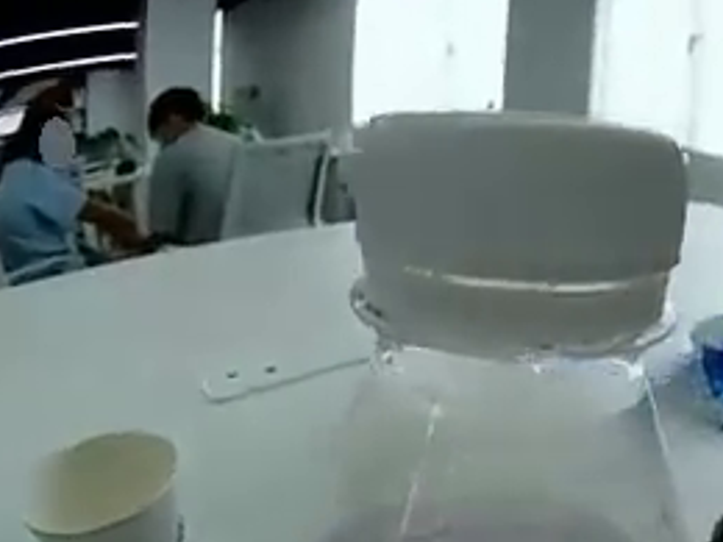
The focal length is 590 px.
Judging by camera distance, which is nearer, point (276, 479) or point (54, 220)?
point (276, 479)

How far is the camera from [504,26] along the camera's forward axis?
3.207 meters

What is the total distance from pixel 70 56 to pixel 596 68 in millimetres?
5253

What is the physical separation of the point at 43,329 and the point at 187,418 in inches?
13.65

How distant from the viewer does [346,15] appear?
4.652 metres

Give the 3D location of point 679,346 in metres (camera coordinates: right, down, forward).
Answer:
(0.322, 0.068, 0.534)

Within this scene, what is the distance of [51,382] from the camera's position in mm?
495

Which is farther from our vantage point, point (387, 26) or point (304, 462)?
point (387, 26)

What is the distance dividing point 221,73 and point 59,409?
6807mm

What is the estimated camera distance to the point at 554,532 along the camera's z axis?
5.0 centimetres

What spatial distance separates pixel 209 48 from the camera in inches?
215.28

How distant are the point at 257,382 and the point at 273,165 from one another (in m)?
1.475

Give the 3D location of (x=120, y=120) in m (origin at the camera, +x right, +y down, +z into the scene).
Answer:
(-2.597, -1.685, 5.834)

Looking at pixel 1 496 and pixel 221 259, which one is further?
pixel 221 259

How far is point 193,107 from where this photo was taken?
6.832ft

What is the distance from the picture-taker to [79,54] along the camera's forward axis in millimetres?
5516

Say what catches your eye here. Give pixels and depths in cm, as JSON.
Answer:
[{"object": "white power strip", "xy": [285, 371], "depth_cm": 49.6}, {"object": "paper cup", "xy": [118, 529], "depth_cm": 18.5}]

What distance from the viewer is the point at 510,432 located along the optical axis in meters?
0.052
